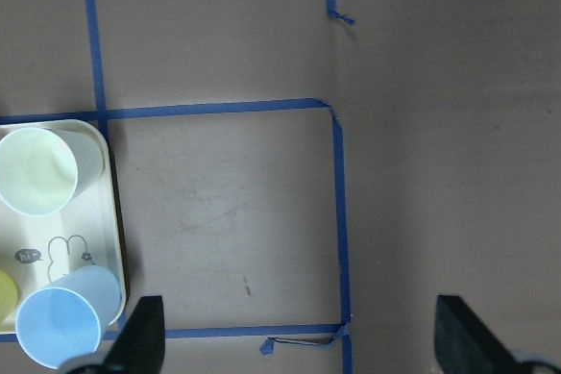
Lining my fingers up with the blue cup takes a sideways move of 224 millimetres left.
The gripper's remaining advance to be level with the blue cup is 273 millimetres.
